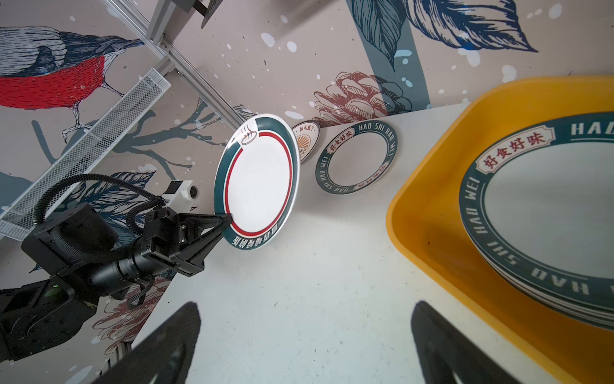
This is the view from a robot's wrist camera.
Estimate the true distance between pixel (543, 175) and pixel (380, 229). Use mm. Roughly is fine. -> Around 188 mm.
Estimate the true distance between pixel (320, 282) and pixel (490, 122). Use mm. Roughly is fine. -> Around 323 mm.
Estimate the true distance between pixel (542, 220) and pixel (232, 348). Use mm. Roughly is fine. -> Around 460 mm.
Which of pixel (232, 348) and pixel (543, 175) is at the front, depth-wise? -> Pixel (543, 175).
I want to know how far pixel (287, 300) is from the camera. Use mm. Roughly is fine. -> Around 369 mm.
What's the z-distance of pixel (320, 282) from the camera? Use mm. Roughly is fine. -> Around 351 mm.
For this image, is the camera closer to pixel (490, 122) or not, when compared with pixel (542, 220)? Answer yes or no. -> No.
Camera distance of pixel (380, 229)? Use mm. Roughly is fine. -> Around 339 mm.
